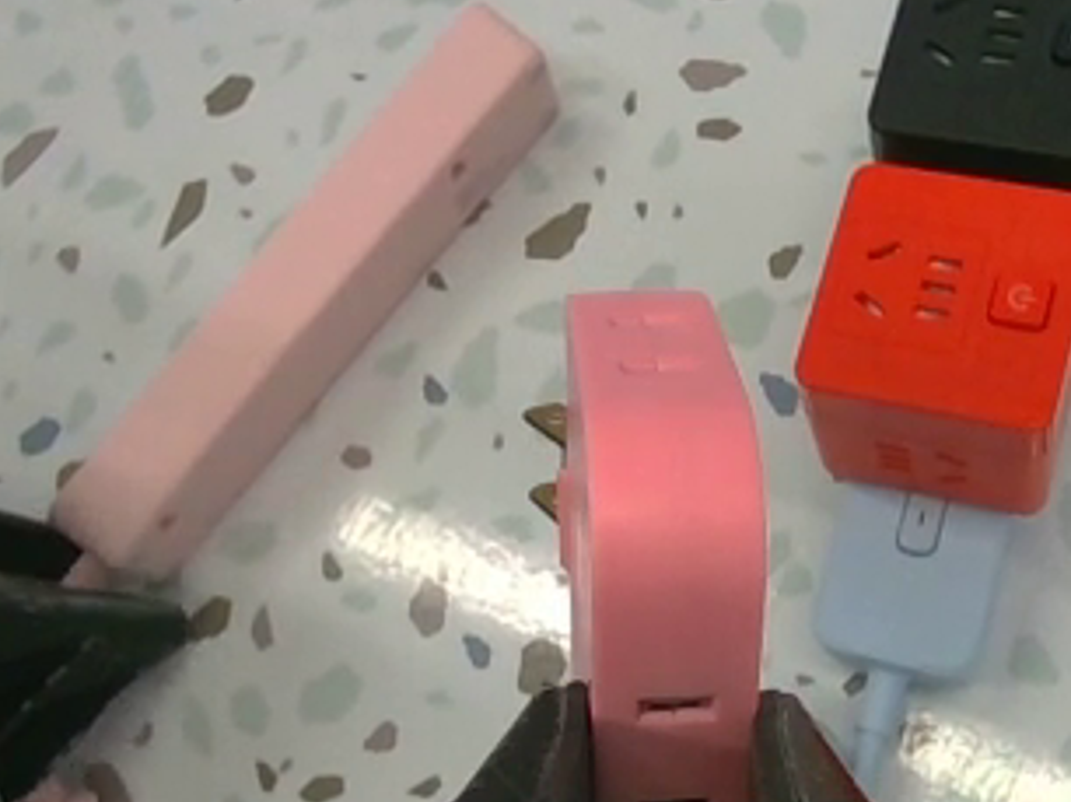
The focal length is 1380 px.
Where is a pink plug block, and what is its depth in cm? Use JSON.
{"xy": [218, 415], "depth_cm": 39.9}
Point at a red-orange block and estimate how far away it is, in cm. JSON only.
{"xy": [957, 278], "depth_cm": 31.0}
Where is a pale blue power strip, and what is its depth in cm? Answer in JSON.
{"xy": [918, 565], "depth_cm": 35.5}
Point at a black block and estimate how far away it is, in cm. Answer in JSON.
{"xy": [1020, 33], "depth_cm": 32.5}
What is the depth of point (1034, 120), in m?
0.318
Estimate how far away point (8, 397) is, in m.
0.465
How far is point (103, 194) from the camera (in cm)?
48.0
